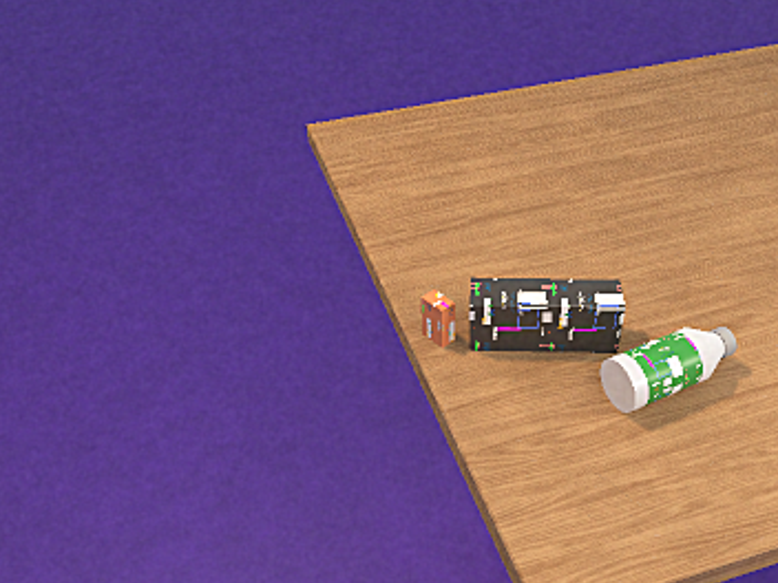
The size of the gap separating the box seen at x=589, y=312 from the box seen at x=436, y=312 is 1.5 cm.
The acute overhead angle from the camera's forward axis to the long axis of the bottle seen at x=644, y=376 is 67°.
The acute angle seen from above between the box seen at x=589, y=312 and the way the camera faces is 83°.
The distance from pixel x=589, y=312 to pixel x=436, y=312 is 15.1 cm.
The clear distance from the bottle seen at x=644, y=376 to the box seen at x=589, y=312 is 3.0 cm.
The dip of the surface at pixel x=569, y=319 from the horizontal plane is 89°.
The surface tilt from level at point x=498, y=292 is 0°.
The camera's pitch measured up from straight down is 51°.
